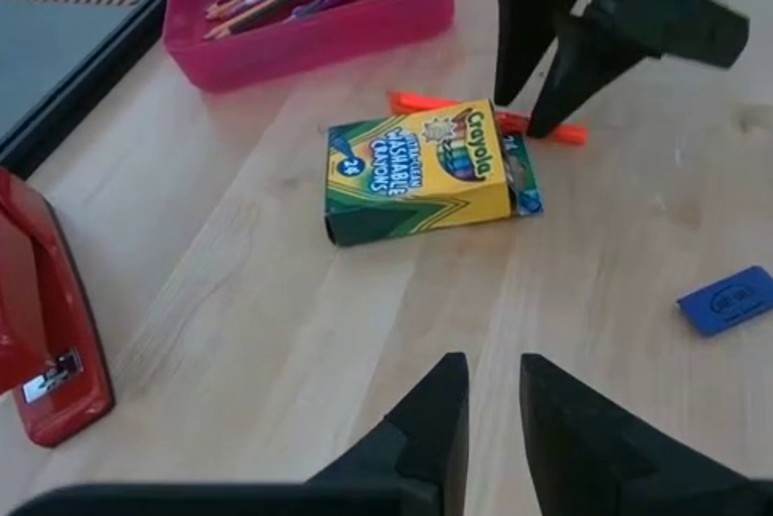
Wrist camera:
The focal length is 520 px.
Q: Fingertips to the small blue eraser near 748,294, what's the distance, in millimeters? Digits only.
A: 181
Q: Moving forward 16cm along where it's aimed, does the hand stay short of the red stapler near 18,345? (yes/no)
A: No.
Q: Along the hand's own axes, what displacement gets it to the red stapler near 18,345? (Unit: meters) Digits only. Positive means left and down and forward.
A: 0.195, 0.043, 0.102
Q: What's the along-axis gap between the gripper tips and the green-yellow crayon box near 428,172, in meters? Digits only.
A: 0.185
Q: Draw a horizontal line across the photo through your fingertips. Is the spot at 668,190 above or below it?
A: Above.
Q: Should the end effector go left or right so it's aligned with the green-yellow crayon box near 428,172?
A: left
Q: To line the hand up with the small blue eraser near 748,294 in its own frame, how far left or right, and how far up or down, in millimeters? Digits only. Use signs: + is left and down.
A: -128, 28
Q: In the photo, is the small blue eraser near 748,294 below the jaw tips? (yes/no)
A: No.
